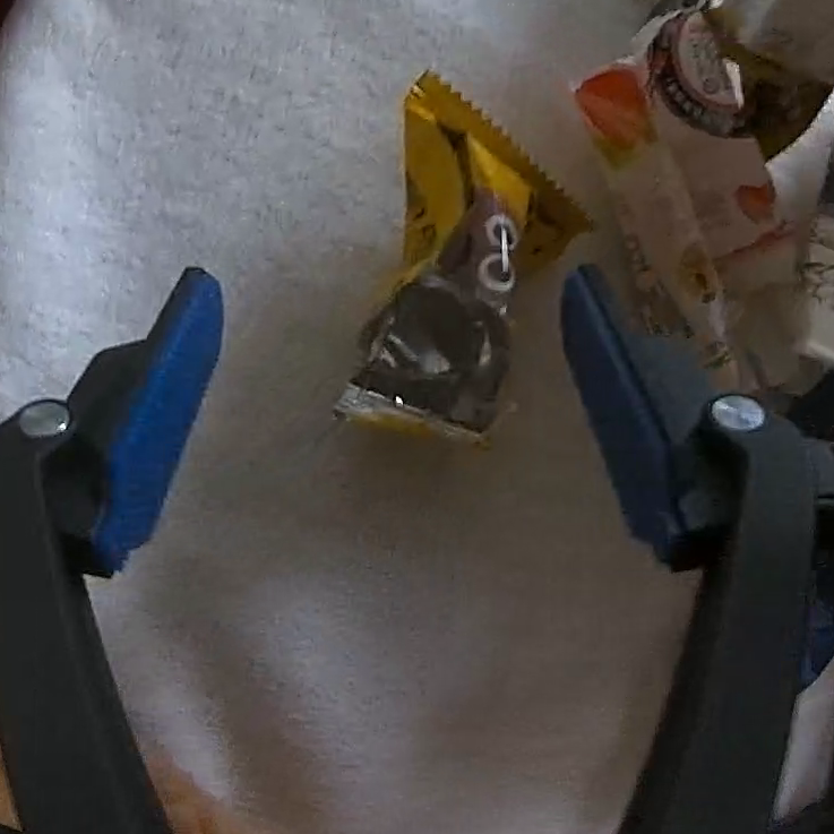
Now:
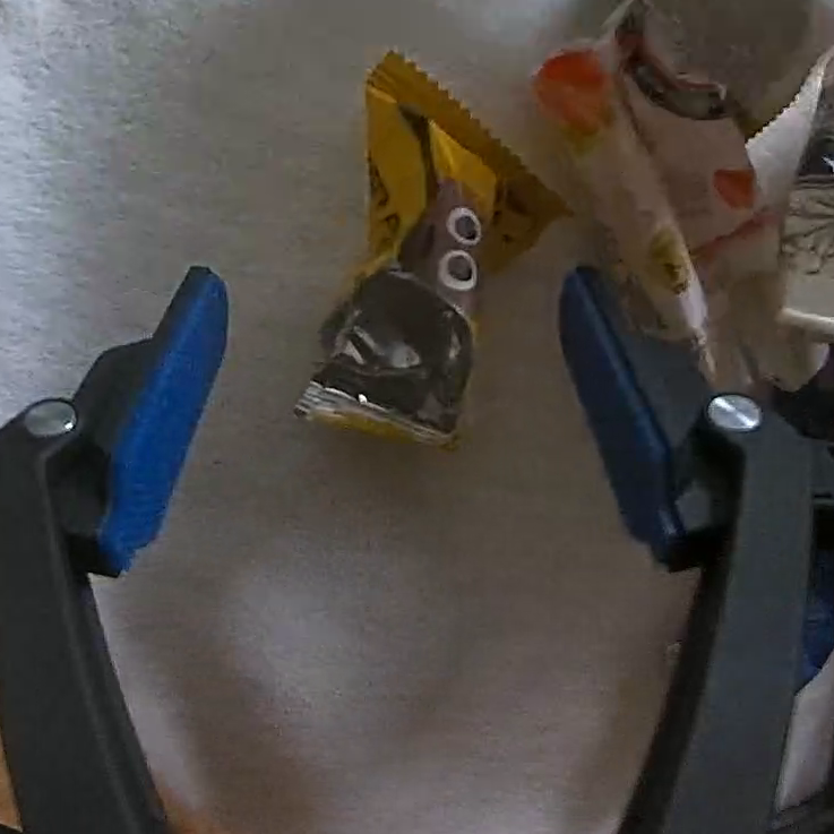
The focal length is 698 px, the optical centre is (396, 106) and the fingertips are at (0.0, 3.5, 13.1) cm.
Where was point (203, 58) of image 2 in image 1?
[246, 72]
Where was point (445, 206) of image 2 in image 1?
[482, 215]
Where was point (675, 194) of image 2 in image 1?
[700, 206]
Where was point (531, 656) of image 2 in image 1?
[544, 658]
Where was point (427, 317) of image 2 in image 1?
[457, 325]
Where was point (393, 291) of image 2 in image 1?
[426, 300]
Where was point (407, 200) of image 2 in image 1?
[444, 211]
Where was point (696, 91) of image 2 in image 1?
[722, 110]
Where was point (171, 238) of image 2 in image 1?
[212, 246]
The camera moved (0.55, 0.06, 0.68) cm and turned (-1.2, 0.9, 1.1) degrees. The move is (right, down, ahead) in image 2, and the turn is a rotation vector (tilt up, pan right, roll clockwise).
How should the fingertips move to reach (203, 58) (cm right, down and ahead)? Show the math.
Match in image 1: (246, 72)
Lens distortion: too large to triangulate
Depth by eye ≈ 14.9 cm
Right of the camera ≈ -4.3 cm
Down from the camera ≈ -1.1 cm
From the fingertips = (right, down, depth) − fingertips = (-4.3, -1.1, 14.9) − (0.0, 3.5, 13.1) = (-4.3, -4.6, 1.8) cm
Would the fingertips close on that exact spot? no
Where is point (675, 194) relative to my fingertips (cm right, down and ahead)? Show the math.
Match in image 1: (700, 206)
Lens distortion: significant, but it mostly cancels in the depth
Without the rotation = (700, 206) rotated by (1.2, -0.9, -1.1) degrees = (688, 185)
Shift in x = 688 − 675 = 13 px
Pixels from centre = 688 − 396 = 292 px
Depth = (focal length × move right − pixels from centre × move ahead) / shift = (698 × 0.55 − 292 × 0.68) / 13 = (383.9 − 198.56) / 13 = 185.34 / 13 = 14.3 cm
Right of the camera ≈ 6.0 cm
Down from the camera ≈ 1.9 cm
From the fingertips = (right, down, depth) − fingertips = (6.0, 1.9, 14.3) − (0.0, 3.5, 13.1) = (6.0, -1.6, 1.2) cm
Would the fingertips close on that exact spot? no
